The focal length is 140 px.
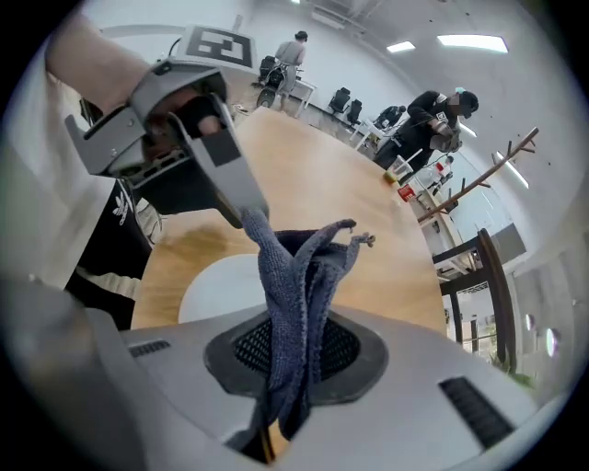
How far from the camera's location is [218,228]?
0.176 meters

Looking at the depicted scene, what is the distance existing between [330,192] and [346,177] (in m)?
0.126

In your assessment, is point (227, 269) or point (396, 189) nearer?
point (227, 269)

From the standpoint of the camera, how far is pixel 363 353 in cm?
4.5

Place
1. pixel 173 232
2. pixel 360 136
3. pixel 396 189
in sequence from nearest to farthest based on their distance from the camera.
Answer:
1. pixel 173 232
2. pixel 396 189
3. pixel 360 136

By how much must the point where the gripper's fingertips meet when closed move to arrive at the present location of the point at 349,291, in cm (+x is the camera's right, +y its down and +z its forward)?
(9.3, 3.9, 10.5)

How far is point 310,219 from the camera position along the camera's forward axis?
24.9cm

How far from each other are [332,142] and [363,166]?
0.161 meters

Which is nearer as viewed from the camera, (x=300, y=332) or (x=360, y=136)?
(x=300, y=332)

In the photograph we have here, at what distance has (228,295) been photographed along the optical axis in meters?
0.142

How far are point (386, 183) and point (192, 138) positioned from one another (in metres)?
0.688

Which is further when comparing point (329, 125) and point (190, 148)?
point (329, 125)

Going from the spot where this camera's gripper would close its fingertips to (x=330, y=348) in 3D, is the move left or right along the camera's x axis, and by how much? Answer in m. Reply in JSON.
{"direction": "right", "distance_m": 0.028}

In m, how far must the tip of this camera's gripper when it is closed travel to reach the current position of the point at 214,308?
0.090

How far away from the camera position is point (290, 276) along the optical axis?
0.268 ft

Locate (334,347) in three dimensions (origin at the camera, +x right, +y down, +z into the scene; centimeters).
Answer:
(2.2, 6.7, 6.8)

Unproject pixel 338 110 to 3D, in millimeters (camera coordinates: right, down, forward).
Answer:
(1306, -3929, 3447)

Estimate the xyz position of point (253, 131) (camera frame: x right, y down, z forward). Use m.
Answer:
(-0.117, -0.282, 0.318)

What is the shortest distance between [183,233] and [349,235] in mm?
278

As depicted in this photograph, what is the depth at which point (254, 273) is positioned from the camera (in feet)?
0.535

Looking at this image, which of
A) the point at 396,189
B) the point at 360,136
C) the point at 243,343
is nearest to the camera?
the point at 243,343

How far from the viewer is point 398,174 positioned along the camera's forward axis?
520mm

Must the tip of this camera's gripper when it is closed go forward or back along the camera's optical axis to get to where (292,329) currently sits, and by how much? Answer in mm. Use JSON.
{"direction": "back", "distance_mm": 33}

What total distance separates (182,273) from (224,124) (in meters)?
0.157

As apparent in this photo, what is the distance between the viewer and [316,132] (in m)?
0.483

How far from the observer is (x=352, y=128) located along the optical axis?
150.29 inches

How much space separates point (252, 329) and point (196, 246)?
0.452ft
